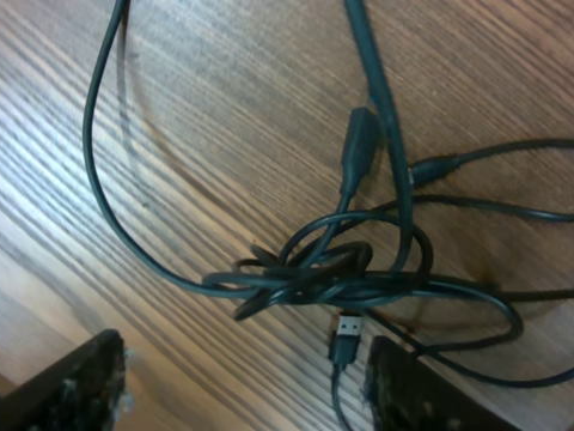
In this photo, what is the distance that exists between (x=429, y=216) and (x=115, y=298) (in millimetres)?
179

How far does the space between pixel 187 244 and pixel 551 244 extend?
178 millimetres

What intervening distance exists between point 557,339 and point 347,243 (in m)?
0.117

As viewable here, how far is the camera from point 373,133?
17.0 centimetres

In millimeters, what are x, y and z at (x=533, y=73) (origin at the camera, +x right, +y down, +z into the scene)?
(102, -59, 171)

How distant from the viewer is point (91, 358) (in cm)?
7.3

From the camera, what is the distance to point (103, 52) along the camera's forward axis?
17.6 cm

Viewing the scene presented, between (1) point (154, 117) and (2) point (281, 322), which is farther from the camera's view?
(2) point (281, 322)

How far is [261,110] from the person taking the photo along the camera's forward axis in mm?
182

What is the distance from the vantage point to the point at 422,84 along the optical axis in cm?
17.4

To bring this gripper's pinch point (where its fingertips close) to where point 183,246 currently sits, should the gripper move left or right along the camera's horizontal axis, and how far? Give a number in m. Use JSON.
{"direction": "left", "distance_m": 0.046}

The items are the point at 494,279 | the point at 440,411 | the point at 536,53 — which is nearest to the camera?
the point at 440,411

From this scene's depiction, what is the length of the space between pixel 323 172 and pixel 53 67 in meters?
0.144

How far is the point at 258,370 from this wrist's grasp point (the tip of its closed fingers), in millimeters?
146

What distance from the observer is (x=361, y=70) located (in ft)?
0.571

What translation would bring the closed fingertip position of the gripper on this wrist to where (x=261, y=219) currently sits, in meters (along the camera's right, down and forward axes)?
(-0.004, -0.032, 0.104)

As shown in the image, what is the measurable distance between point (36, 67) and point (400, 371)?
0.209 metres

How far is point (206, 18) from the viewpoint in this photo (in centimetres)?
17.1

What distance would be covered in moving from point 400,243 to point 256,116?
0.302 feet

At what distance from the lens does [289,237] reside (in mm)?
200

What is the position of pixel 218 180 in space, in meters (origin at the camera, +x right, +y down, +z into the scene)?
(-0.035, -0.018, 0.194)

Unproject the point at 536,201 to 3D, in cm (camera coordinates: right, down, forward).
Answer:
(11.3, -0.6, 18.7)

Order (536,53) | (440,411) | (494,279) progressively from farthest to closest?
(494,279)
(536,53)
(440,411)

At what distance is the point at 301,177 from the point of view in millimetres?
191

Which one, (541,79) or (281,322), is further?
(281,322)

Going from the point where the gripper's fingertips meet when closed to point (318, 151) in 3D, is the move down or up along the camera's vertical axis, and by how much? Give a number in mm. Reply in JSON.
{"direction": "up", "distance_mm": 64}
